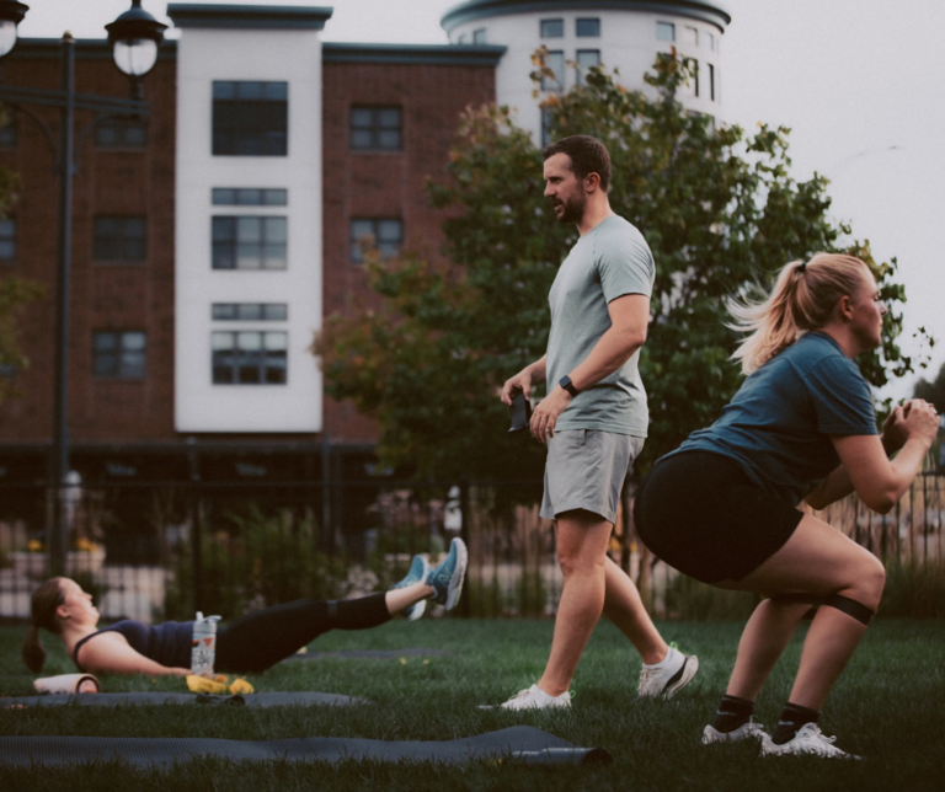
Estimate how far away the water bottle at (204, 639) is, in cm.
614.8
